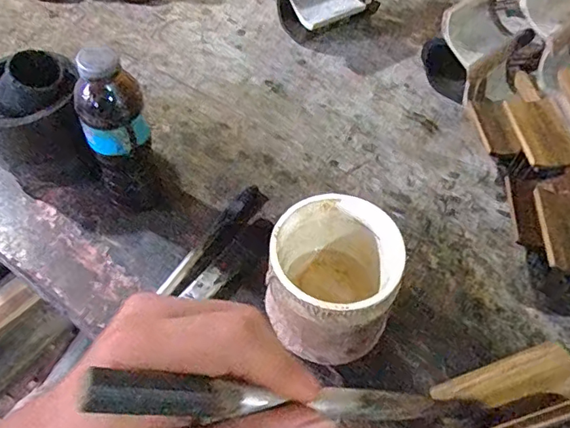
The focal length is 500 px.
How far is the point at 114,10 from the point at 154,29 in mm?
75

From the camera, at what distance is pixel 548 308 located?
1.572 ft

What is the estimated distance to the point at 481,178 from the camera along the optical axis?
22.01 inches

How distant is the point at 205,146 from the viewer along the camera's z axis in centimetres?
56.8

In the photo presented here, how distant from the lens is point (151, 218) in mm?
508

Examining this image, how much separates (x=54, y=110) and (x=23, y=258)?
0.145m

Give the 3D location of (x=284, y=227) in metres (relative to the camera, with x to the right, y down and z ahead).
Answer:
(-0.001, 0.010, 0.386)

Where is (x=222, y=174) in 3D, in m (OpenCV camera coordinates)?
(-0.069, -0.044, 0.547)

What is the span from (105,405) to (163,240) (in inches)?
12.97

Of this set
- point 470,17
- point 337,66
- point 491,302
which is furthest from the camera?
point 337,66

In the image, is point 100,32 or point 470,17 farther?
point 100,32

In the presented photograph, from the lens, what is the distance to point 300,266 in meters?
0.447

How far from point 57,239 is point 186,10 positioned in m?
0.393

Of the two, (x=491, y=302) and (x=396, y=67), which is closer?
(x=491, y=302)

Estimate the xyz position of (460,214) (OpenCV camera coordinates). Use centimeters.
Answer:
(18.0, 0.0, 53.5)

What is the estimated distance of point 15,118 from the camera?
1.493 ft

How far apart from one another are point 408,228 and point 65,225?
34.8cm

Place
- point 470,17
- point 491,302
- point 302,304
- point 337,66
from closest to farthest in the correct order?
point 302,304, point 491,302, point 470,17, point 337,66

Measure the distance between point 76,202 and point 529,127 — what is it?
44.7cm

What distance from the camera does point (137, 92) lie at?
1.302 ft

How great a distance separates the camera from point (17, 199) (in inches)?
20.18

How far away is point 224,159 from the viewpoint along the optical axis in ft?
1.835
